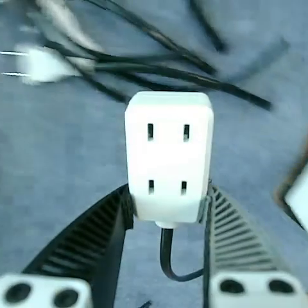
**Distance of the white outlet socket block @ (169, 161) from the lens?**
0.115 m.

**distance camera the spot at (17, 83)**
0.190 m.

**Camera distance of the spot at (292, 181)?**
0.224 m.

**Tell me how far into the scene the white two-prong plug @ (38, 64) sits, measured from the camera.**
0.179 m.

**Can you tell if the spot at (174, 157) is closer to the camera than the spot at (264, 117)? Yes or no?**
Yes.

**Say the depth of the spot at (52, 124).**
0.203 m.

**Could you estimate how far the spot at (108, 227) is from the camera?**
0.104 m.

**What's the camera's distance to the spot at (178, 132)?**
0.108 m.

